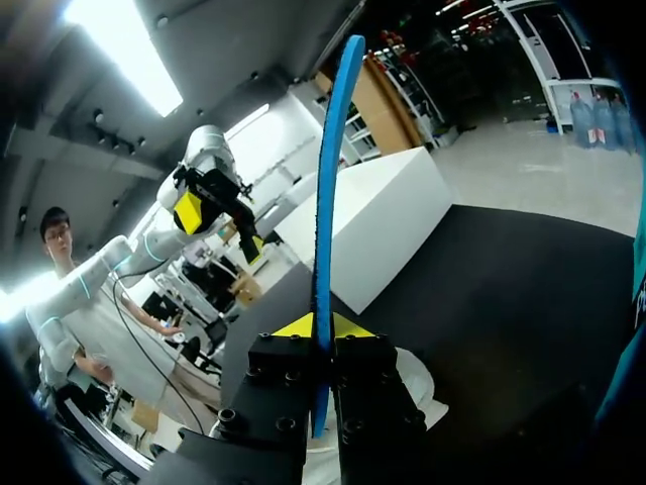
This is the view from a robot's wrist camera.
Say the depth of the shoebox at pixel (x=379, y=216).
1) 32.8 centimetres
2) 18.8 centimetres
1) 32.8 centimetres

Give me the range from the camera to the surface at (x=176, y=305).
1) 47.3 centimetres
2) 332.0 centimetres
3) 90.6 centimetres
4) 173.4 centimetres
4) 173.4 centimetres

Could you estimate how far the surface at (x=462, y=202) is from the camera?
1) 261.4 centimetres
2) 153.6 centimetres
2) 153.6 centimetres

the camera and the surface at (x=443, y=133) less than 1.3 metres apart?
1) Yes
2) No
2) No

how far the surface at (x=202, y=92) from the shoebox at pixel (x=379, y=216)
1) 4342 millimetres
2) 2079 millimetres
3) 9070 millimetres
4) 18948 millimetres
1) 4342 millimetres

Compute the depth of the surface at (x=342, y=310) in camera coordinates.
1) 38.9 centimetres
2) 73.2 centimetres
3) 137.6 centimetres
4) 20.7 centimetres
1) 38.9 centimetres

